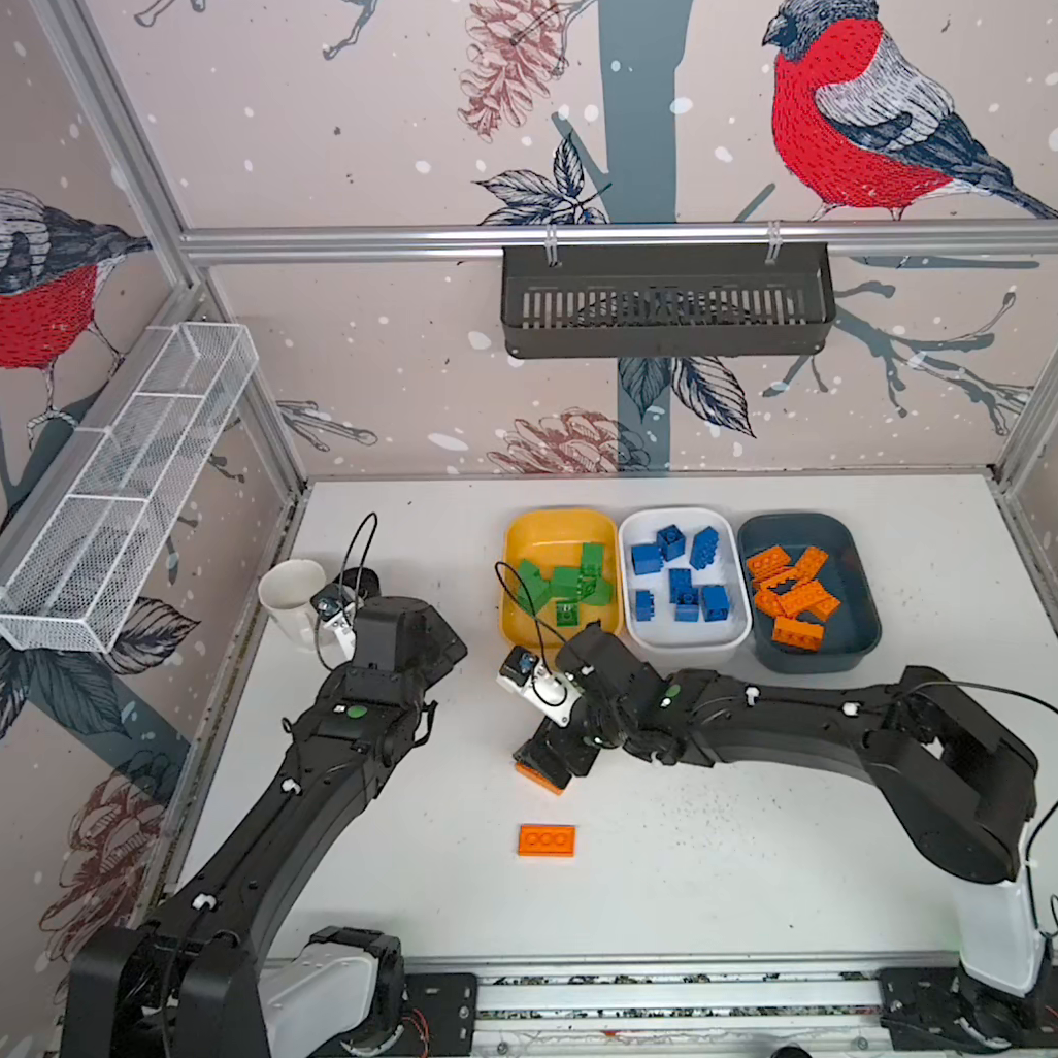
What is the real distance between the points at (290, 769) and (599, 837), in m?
0.423
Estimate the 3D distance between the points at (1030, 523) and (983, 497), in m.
0.093
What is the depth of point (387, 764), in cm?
60.4
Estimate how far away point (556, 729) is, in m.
0.783
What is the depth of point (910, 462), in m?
1.271
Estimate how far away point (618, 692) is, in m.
0.700
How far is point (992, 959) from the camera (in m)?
0.616
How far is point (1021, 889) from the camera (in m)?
0.555
